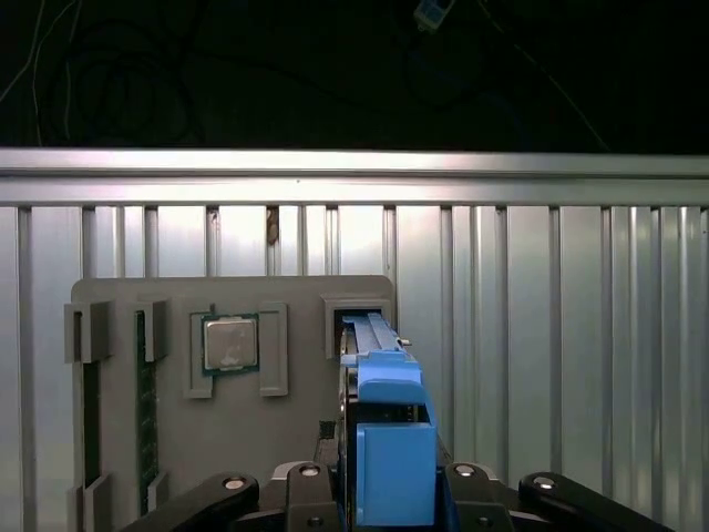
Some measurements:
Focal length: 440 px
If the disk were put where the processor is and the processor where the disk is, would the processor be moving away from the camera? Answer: No
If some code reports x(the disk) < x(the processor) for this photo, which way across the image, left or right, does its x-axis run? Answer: Left
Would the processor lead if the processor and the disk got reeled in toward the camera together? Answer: No
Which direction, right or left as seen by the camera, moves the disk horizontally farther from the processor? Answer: Right
